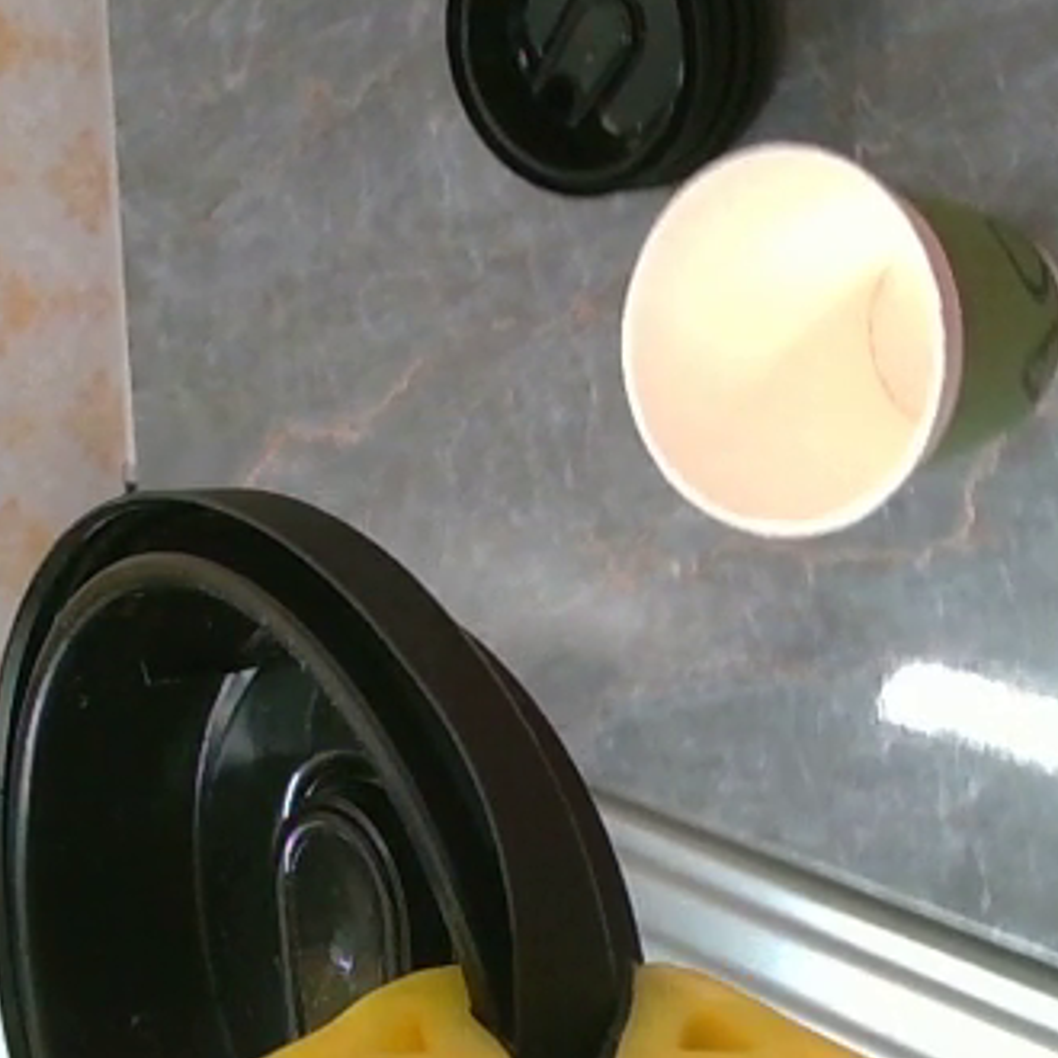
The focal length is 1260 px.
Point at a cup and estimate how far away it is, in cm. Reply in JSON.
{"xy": [835, 331], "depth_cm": 37.2}
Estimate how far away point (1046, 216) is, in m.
0.349
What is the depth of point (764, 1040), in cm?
7.8
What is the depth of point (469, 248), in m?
0.500
